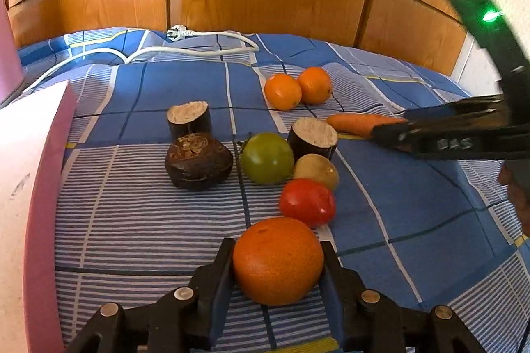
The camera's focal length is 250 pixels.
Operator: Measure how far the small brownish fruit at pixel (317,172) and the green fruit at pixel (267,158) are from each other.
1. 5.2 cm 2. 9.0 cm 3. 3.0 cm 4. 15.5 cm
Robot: 3
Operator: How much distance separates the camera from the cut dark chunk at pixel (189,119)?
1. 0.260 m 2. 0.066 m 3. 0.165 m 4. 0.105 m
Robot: 3
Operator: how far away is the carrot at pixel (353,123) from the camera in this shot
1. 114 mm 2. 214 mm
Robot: 2
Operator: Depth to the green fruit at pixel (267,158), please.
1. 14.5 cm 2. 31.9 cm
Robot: 1
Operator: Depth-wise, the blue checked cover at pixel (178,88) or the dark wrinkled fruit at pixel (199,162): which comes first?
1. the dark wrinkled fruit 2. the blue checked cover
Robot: 1
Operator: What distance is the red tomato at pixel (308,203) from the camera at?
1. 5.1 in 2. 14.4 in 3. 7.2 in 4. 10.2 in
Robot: 1
